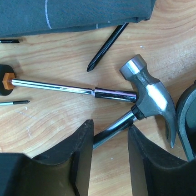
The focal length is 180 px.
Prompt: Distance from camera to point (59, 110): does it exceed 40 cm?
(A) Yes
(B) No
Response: B

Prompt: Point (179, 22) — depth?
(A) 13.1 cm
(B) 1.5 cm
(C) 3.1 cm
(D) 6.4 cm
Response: A

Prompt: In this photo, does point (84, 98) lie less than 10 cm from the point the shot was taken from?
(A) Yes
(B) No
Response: B

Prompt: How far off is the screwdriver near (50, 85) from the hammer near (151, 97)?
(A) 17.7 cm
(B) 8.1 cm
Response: B

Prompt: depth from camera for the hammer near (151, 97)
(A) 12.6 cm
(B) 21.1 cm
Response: A

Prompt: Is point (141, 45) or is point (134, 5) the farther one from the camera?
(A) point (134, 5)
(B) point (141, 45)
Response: B

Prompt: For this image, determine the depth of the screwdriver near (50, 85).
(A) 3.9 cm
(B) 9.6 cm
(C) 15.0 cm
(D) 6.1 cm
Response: C

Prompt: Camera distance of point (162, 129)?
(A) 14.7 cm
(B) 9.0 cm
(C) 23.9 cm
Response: A

